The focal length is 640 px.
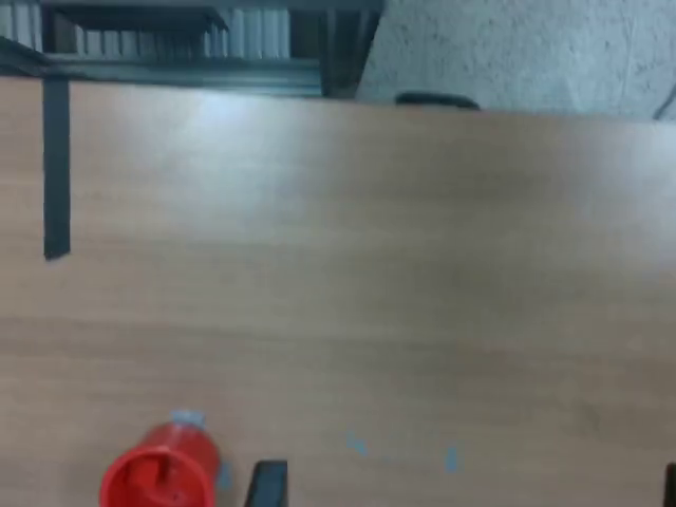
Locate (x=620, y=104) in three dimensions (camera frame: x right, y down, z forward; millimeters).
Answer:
(554, -297, 1276)

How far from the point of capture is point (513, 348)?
603 mm

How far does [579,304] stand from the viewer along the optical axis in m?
0.598

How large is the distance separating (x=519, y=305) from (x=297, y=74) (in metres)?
0.659

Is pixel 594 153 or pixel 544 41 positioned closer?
pixel 594 153

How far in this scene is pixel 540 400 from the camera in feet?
1.999

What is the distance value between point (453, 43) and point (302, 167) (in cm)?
79.2

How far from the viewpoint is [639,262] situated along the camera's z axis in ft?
1.948

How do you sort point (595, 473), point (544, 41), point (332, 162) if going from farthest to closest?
point (544, 41) → point (595, 473) → point (332, 162)

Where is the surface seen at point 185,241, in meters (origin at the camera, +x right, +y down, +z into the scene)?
(-0.138, -0.013, 0.588)

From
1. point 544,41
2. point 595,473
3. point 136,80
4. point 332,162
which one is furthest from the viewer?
point 544,41

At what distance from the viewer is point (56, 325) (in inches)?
23.52

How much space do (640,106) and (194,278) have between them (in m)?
1.045

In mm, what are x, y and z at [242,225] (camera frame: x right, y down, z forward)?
(-86, -27, 587)

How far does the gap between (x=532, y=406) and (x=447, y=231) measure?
18.4 cm

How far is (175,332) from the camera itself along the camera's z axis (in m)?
0.599

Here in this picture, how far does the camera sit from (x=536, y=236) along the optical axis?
59.0 cm

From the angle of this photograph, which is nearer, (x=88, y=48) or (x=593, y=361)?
(x=593, y=361)

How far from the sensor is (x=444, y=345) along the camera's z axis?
602 mm

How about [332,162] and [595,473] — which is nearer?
[332,162]

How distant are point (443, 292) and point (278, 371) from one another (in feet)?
0.559

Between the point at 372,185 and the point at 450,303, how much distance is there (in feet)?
0.431

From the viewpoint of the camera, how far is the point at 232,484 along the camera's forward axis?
61.8cm
